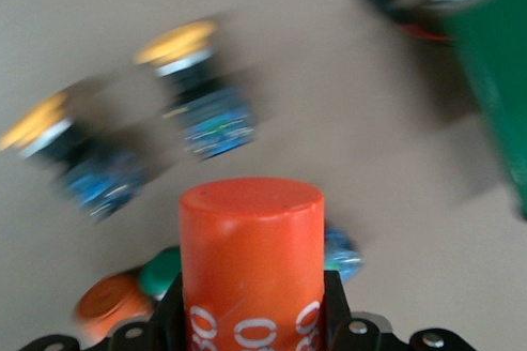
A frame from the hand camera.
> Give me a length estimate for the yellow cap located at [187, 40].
Around 5.5 centimetres, longest side.
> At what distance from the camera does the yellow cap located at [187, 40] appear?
23.2 centimetres from the camera.
